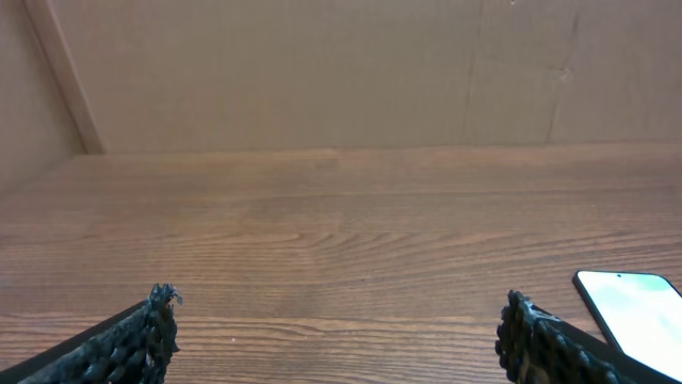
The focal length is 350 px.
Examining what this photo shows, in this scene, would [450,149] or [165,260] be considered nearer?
[165,260]

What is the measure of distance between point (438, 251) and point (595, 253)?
159mm

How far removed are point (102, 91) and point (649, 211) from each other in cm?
83.4

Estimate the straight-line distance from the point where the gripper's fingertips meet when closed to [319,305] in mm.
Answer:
230

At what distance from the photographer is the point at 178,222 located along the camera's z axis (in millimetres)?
443

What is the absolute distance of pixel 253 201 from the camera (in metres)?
0.48

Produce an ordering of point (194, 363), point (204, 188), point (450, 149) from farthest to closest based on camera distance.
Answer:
point (450, 149), point (204, 188), point (194, 363)

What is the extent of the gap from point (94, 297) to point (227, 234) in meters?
0.14

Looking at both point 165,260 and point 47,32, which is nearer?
point 165,260

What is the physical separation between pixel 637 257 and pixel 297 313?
34.2 centimetres

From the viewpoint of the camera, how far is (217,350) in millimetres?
279

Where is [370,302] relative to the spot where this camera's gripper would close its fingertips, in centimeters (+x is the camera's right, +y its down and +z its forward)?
(2.7, 6.6, 21.9)

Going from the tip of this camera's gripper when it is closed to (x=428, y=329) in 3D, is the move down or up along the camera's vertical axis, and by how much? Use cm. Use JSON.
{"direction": "down", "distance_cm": 7.9}

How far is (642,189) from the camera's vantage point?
0.46 metres

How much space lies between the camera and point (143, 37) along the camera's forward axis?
55.4 centimetres

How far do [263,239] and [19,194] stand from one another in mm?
434

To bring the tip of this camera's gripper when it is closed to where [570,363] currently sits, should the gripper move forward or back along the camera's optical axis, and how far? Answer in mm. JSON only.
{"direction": "back", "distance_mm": 26}

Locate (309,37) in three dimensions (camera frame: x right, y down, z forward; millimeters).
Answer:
(-51, -243, 542)

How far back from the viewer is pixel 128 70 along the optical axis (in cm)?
58.0

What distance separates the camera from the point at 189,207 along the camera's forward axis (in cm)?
47.6

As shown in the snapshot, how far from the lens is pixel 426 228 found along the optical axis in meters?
0.41

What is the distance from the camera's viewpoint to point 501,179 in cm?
49.7

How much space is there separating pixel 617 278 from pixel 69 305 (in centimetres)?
51.5

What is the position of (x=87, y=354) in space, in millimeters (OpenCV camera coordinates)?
(-48, 31, 65)

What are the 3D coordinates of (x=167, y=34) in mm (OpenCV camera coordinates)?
(-279, -253, 550)

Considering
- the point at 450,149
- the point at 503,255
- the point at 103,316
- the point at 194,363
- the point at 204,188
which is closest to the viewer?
the point at 194,363
